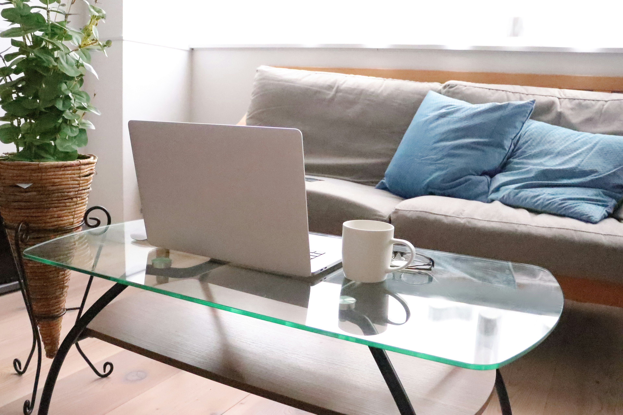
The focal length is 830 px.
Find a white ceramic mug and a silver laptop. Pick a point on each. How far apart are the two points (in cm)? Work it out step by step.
White ceramic mug: at (369, 250), depth: about 129.0 cm
Silver laptop: at (229, 195), depth: about 131.2 cm
Difference in the image plane: about 23.8 cm
Depth difference = 131.2 - 129.0 = 2.2 cm
Total distance = sqrt(difference in the image plane^2 + depth difference^2) = sqrt(23.8^2 + 2.2^2) = 23.9 cm
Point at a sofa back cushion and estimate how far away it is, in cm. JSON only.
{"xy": [339, 118], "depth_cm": 252.9}
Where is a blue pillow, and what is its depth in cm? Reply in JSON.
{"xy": [453, 148], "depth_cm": 220.6}
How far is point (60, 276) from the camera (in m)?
1.748
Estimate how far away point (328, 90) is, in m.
2.565
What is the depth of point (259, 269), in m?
1.354
